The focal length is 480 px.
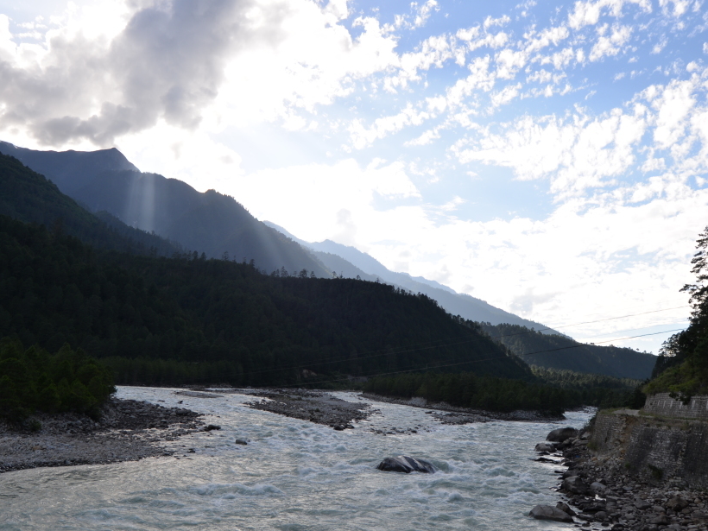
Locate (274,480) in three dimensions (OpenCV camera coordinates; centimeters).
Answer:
(-444, 1190, 2621)

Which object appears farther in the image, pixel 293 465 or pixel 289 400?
pixel 289 400

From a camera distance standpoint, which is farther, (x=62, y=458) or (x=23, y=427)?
(x=23, y=427)

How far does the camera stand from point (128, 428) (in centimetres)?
3743

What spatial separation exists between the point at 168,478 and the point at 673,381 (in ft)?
129

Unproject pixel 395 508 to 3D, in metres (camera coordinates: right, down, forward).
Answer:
(1.89, 11.59, 23.04)

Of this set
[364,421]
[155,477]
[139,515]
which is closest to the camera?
[139,515]

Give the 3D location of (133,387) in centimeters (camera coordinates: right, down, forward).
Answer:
(-3678, 2025, 7690)

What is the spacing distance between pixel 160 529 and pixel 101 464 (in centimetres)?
1105

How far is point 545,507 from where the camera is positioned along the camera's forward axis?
2274 centimetres

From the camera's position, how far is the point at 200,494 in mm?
22309

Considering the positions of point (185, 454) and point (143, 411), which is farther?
point (143, 411)

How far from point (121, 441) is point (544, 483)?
2778 cm

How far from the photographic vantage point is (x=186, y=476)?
25055mm

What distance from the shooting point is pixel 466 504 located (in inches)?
965

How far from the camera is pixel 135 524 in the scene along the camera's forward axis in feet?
58.2

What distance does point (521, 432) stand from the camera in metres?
63.3

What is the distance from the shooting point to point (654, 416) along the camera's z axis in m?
32.1

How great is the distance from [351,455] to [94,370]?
2616cm

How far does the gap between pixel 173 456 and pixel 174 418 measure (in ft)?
54.5

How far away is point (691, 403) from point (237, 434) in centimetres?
3177

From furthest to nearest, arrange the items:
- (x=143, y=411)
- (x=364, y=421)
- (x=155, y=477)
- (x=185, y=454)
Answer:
(x=364, y=421) > (x=143, y=411) > (x=185, y=454) > (x=155, y=477)

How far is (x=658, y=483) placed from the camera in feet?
86.9
